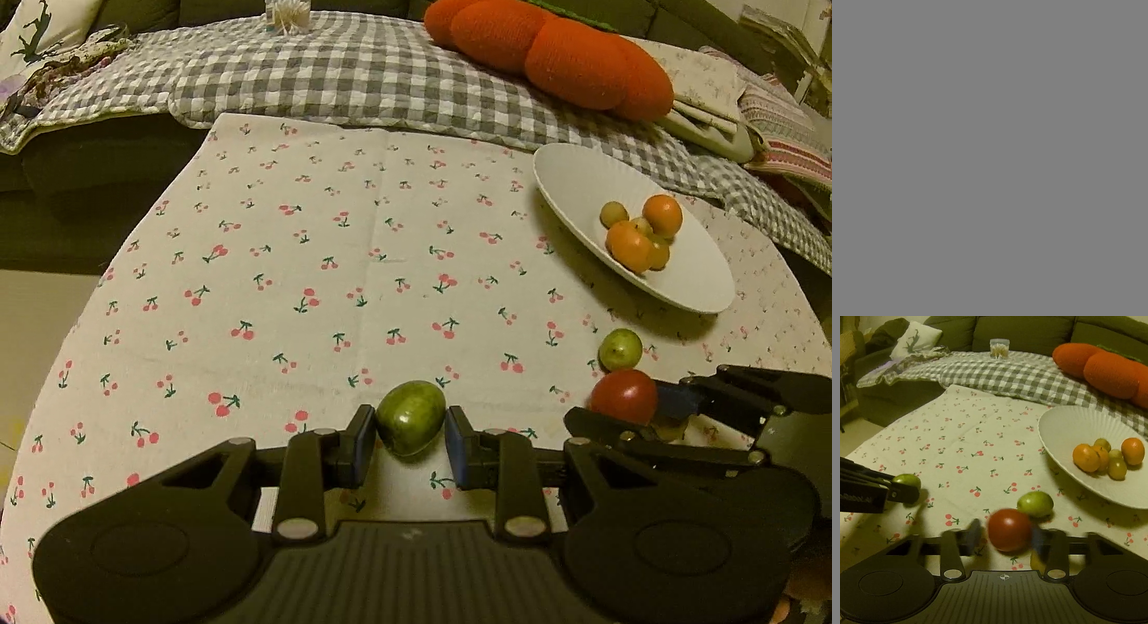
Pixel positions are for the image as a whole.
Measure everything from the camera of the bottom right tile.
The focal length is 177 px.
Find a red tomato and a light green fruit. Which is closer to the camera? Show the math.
Red tomato: at (1009, 529), depth: about 11.4 cm
Light green fruit: at (1035, 504), depth: about 15.3 cm
Depths: 11.4 < 15.3
Answer: red tomato
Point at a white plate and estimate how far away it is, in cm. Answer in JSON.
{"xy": [1076, 424], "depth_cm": 26.0}
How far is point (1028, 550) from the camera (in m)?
0.15
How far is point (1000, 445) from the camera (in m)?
0.26
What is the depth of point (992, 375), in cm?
39.1
